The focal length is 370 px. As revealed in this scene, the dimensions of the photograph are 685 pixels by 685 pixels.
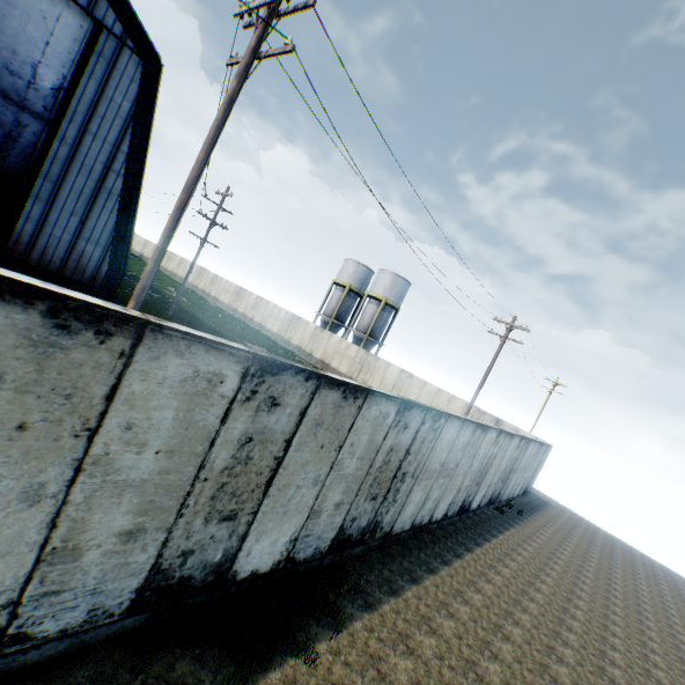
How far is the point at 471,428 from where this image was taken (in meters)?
10.5

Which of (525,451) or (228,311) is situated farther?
(228,311)

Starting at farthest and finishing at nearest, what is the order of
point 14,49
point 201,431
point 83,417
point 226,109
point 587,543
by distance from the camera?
point 587,543, point 14,49, point 226,109, point 201,431, point 83,417

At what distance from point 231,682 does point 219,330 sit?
26228mm

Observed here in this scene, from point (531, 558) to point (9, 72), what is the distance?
26.4 m

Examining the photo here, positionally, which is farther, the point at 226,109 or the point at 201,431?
the point at 226,109

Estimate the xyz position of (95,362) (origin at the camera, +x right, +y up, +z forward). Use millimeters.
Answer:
(-2028, -170, 3067)

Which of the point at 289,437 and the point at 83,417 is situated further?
the point at 289,437

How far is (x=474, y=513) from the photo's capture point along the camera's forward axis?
14642 millimetres

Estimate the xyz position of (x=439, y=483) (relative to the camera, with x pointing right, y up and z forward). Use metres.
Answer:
(2.70, -3.93, 10.22)

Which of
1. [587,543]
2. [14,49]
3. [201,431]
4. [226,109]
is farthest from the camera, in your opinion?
[587,543]

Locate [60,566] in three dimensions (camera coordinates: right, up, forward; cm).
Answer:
(-265, -211, 348)

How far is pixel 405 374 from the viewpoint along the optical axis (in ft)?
99.1

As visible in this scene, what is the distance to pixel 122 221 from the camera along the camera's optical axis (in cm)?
1818

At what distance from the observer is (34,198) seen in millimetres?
15745

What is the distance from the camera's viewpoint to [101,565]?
3773 mm

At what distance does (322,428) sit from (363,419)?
99 cm

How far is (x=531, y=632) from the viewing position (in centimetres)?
861

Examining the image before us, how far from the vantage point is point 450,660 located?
6519mm

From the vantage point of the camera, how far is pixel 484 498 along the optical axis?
14811 mm

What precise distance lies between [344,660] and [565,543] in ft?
54.9

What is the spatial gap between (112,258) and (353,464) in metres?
17.7

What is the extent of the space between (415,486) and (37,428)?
26.3ft
